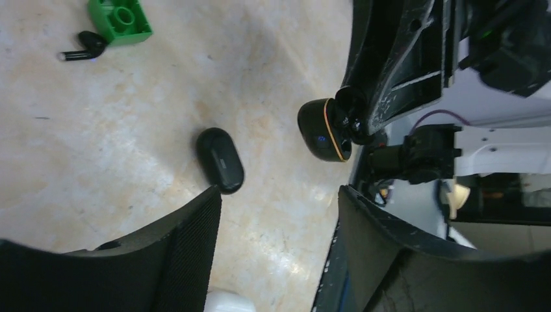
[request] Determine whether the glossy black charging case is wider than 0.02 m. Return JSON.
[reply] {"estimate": true}
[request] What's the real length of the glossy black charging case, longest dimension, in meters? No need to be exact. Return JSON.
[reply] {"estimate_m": 0.07}
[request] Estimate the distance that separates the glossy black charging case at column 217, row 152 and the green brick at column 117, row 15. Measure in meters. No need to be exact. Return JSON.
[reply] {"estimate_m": 0.13}
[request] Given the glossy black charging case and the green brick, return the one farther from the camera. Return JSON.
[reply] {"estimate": "glossy black charging case"}
